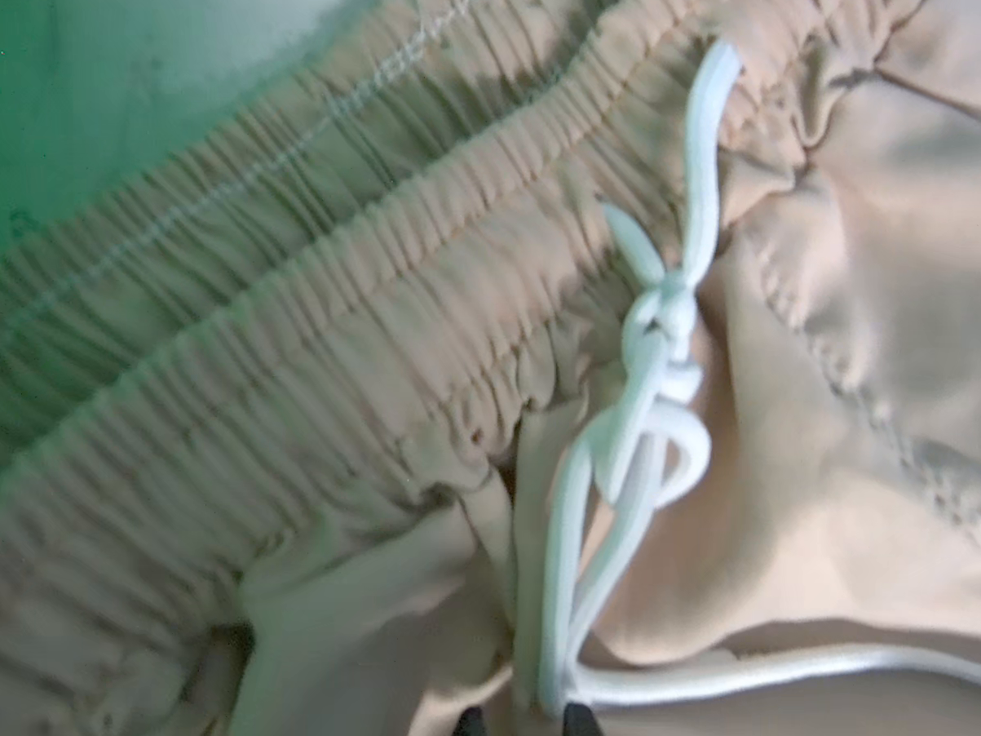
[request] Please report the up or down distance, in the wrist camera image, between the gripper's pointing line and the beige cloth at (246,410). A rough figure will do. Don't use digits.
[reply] Five centimetres up.
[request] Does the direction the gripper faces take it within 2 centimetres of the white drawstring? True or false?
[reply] False.
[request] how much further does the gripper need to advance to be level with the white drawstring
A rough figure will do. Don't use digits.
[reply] Two centimetres.
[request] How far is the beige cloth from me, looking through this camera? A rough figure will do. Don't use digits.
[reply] Eight centimetres.
